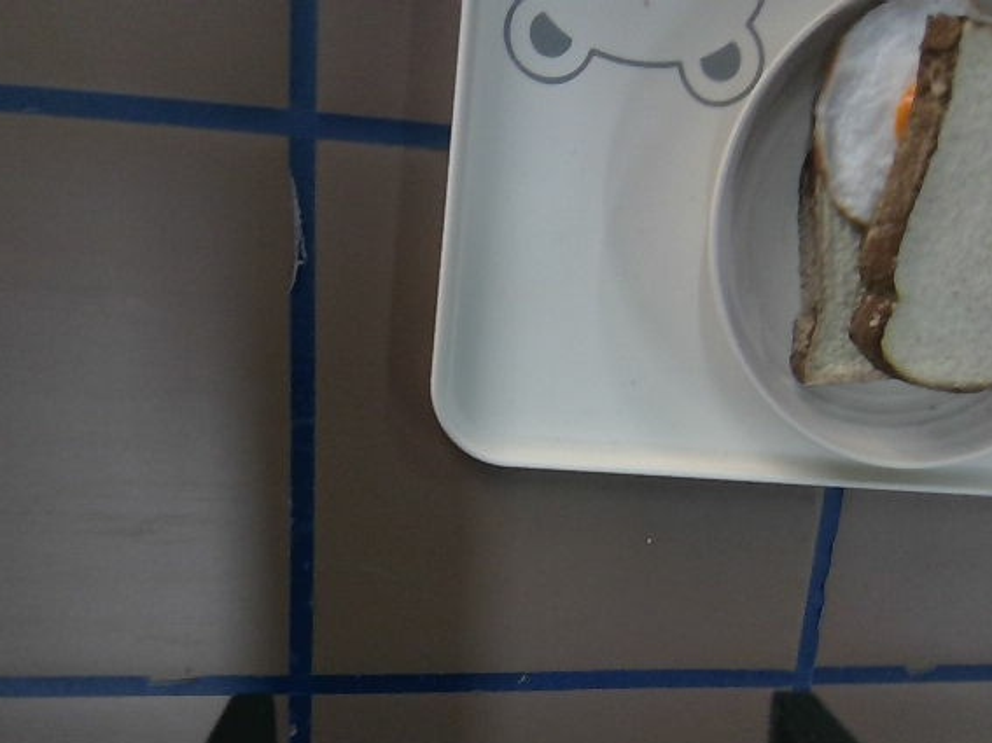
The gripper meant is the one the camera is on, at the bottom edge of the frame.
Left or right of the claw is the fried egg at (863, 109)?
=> Easy: right.
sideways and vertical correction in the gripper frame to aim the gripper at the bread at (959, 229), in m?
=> To line the gripper up with the bread at (959, 229) in its own frame, it should move 0.177 meters to the right and 0.113 meters up.
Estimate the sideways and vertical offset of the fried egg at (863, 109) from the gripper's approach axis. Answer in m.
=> The gripper should go 0.143 meters to the right and 0.160 meters up.
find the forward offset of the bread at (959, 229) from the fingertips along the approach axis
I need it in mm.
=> It's 160 millimeters.
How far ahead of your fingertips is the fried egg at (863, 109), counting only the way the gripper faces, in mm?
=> Roughly 170 millimeters.
